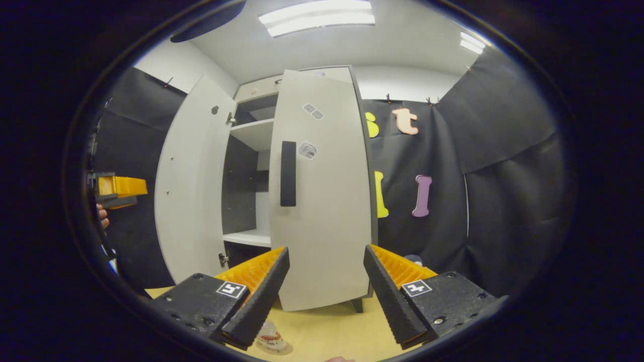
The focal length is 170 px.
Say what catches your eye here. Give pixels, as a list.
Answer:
- coaster [274,346]
- table [327,327]

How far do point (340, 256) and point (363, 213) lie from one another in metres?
0.142

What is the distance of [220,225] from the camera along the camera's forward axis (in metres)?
0.484

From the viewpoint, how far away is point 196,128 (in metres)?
0.348

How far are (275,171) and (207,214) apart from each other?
316 millimetres

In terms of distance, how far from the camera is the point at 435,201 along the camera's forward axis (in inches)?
33.66

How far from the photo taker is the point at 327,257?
14.43 inches

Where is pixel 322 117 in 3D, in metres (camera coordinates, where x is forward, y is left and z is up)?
(0.413, 0.001, 0.211)

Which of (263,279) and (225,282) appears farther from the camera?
(263,279)

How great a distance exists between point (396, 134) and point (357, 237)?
861 millimetres

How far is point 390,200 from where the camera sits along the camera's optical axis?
2.951 ft

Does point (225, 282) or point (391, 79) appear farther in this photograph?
point (391, 79)

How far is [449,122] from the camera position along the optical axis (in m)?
0.825

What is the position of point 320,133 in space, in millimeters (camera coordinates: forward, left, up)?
(403, 7, 151)

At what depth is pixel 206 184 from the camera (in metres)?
0.424

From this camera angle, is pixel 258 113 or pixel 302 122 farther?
pixel 258 113

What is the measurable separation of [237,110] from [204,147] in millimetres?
268

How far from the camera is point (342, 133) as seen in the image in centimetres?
42.6
